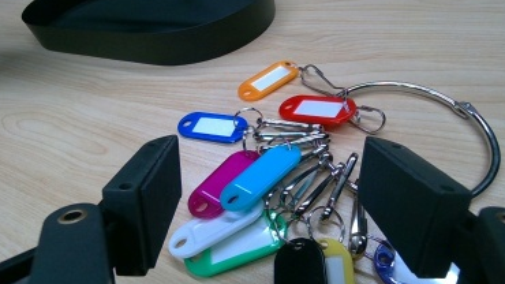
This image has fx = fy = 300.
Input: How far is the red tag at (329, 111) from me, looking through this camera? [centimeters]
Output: 16.7 centimeters
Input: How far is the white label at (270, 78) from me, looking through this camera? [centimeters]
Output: 20.8 centimeters
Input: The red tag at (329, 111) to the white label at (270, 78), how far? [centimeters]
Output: 5.7 centimeters
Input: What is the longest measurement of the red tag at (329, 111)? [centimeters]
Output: 4.6 centimeters
